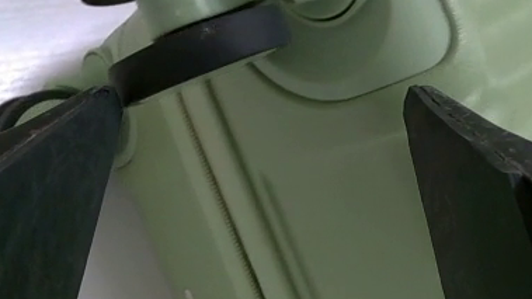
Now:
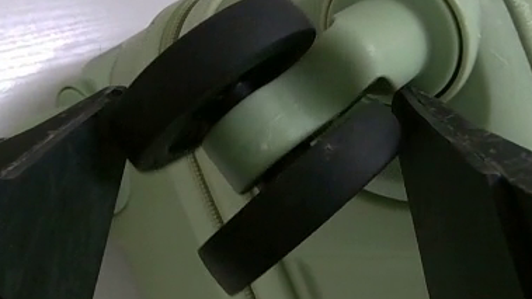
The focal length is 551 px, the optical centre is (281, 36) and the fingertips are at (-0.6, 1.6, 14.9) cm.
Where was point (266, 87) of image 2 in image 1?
out of view
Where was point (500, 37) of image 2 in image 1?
out of view
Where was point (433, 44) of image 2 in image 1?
out of view
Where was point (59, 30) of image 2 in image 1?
[87, 12]
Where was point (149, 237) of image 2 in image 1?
[159, 184]
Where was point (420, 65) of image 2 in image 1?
out of view
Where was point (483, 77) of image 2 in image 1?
out of view
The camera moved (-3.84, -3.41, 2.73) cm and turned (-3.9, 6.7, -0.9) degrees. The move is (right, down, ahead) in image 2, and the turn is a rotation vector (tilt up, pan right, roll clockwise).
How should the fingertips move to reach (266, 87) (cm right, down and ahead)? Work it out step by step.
Match in image 1: out of view, so can't triangulate
Depth ≈ 11.2 cm
Right of the camera = (x - centre x) × depth / focal length = (266 - 281) × 11.2 / 551 = -0.3 cm
Down from the camera = (y - centre y) × depth / focal length = (87 - 36) × 11.2 / 551 = 1.0 cm
Offset = (right, down, depth) - fingertips = (-0.3, 1.0, 11.2) - (-0.6, 1.6, 14.9) = (0.3, -0.6, -3.7) cm
Between the fingers? no
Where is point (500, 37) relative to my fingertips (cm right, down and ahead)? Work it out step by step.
Match in image 1: out of view, so can't triangulate
Depth ≈ 14.0 cm
Right of the camera = (x - centre x) × depth / focal length = (500 - 281) × 14.0 / 551 = 5.6 cm
Down from the camera = (y - centre y) × depth / focal length = (37 - 36) × 14.0 / 551 = 0.0 cm
Offset = (right, down, depth) - fingertips = (5.6, 0.0, 14.0) - (-0.6, 1.6, 14.9) = (6.2, -1.6, -0.9) cm
Between the fingers? no
